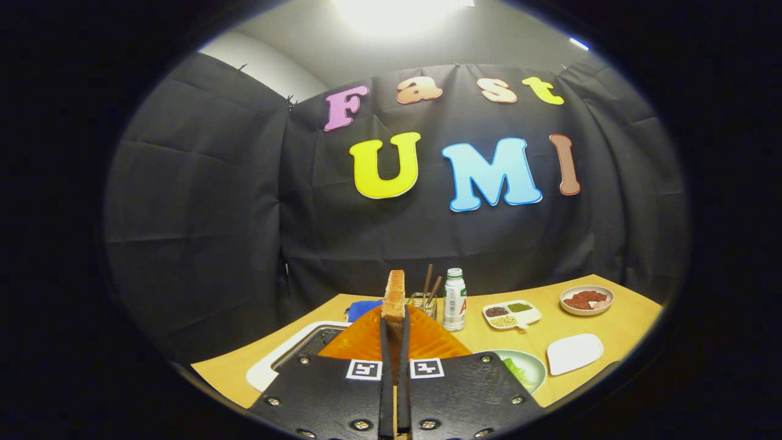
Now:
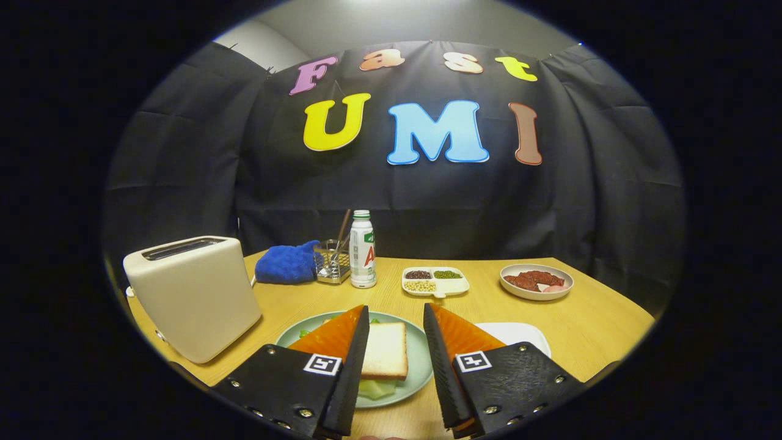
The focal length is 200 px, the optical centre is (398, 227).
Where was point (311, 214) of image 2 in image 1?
[377, 262]
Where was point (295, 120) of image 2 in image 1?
[341, 162]
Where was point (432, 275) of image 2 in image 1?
[508, 309]
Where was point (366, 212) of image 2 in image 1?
[458, 272]
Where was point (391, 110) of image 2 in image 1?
[444, 151]
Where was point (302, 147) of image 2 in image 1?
[355, 193]
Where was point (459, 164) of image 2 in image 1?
[517, 206]
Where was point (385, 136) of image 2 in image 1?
[442, 181]
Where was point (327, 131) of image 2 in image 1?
[381, 176]
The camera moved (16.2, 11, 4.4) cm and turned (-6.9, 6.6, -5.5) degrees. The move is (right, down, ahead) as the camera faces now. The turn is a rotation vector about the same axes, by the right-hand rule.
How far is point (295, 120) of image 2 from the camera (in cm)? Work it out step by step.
Match in image 1: (341, 162)
Lens distortion: too large to triangulate
Depth ≈ 71.0 cm
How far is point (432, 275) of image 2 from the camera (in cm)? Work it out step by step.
Match in image 1: (508, 309)
Lens distortion: too large to triangulate
Depth ≈ 51.3 cm
